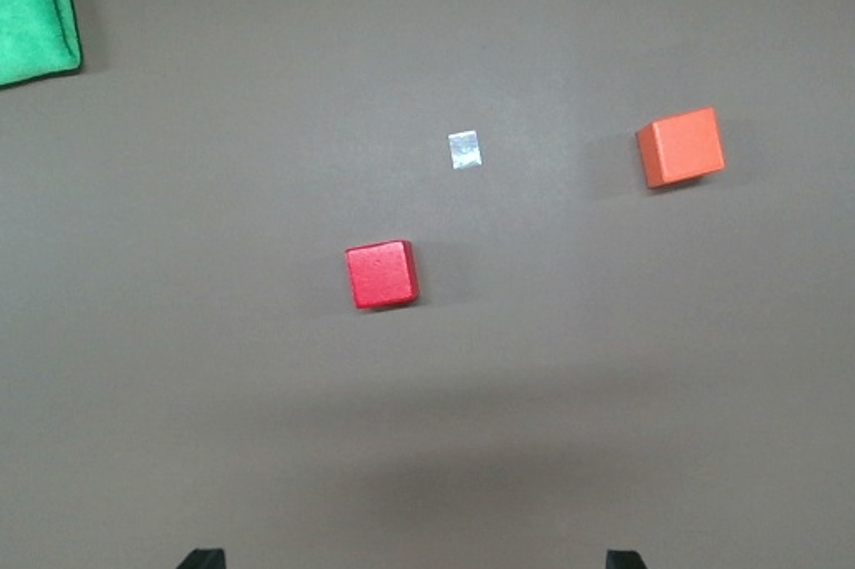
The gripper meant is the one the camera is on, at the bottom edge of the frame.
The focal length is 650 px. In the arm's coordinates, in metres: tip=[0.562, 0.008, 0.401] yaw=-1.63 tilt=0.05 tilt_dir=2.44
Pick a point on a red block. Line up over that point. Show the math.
Red block: at (381, 269)
Where the gripper would land: (462, 332)
Gap right in the picture ≈ -0.063 m
Gap up in the picture ≈ 0.058 m
Picture right, in the arm's axes = (cos(yaw), sin(yaw)) = (cos(-1.63), sin(-1.63)) = (-0.059, -0.998)
Picture up, in the arm's axes = (-sin(yaw), cos(yaw)) = (0.998, -0.059)
Move = gap right * picture right + gap up * picture up = -0.063 * (-0.059, -0.998) + 0.058 * (0.998, -0.059) = (0.062, 0.059) m
New position = tip + move = (0.562, 0.008) + (0.062, 0.059) = (0.624, 0.067) m
Length of the move = sqrt(0.062^2 + 0.059^2) = 0.086 m
Lined up to begin with (within 0.02 m)? 0.086 >= 0.02, so no
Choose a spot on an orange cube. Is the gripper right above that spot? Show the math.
Orange cube: at (679, 145)
Where the gripper would land: (462, 332)
Gap right in the picture ≈ 0.175 m
Gap up in the picture ≈ 0.152 m
Picture right, in the arm's axes = (cos(yaw), sin(yaw)) = (cos(-1.63), sin(-1.63)) = (-0.059, -0.998)
Picture up, in the arm's axes = (-sin(yaw), cos(yaw)) = (0.998, -0.059)
Move = gap right * picture right + gap up * picture up = 0.175 * (-0.059, -0.998) + 0.152 * (0.998, -0.059) = (0.141, -0.184) m
New position = tip + move = (0.562, 0.008) + (0.141, -0.184) = (0.703, -0.176) m
Length of the move = sqrt(0.141^2 + (-0.184)^2) = 0.232 m
Lined up (within 0.02 m)? 0.232 >= 0.02, so no
